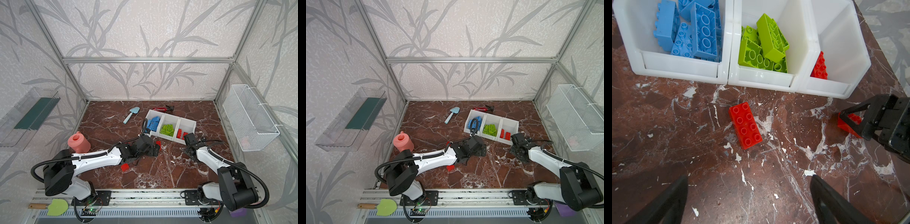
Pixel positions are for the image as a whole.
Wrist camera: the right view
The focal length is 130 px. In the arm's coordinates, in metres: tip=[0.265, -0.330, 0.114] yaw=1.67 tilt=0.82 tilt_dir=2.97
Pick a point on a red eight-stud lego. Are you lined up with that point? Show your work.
Red eight-stud lego: at (746, 125)
Spot straight below the gripper: (728, 169)
Gap right in the picture ≈ 0.022 m
Gap up in the picture ≈ 0.060 m
Picture right, in the arm's axes = (cos(yaw), sin(yaw)) = (cos(1.67), sin(1.67)) = (-0.099, 0.995)
Picture up, in the arm's axes = (-sin(yaw), cos(yaw)) = (-0.995, -0.099)
Move = gap right × picture right + gap up × picture up = 0.022 × (-0.099, 0.995) + 0.060 × (-0.995, -0.099) = (-0.062, 0.016) m
Target = tip + move = (0.265, -0.330) + (-0.062, 0.016) = (0.203, -0.314) m
Length of the move = √((-0.062)² + 0.016²) = 0.064 m
Lined up (within 0.02 m)? 0.064 ≥ 0.02, so no
